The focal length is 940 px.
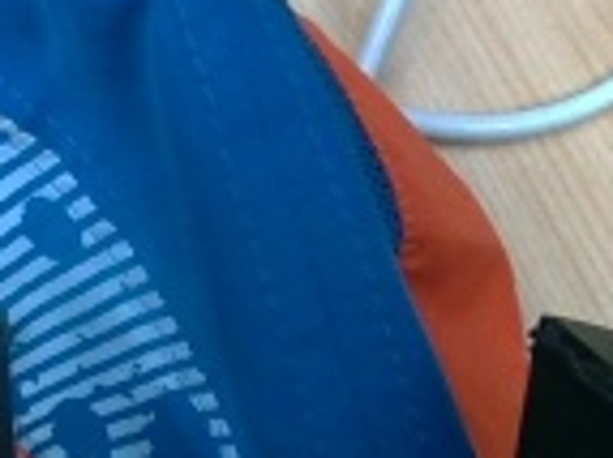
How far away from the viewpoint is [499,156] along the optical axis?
0.208 meters

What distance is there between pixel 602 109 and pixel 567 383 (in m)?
0.131

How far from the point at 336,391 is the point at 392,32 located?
118 mm

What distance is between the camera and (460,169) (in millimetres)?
205

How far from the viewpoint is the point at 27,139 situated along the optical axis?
12.6 cm

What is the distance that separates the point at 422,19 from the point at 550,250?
5.6 centimetres

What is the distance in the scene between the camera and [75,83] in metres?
0.128

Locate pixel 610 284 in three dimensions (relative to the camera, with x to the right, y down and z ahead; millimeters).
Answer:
(64, 13, 209)

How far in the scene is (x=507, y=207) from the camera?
20.6cm

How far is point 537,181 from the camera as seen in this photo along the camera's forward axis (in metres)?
0.209

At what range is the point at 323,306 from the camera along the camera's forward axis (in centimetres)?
10.8

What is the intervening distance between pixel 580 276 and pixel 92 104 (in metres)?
0.121

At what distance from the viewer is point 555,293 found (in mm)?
205

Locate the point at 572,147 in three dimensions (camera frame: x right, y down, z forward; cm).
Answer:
(5.6, -1.7, 21.3)

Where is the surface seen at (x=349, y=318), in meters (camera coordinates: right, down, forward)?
(0.004, 0.010, 0.104)

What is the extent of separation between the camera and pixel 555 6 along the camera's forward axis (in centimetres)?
21.8
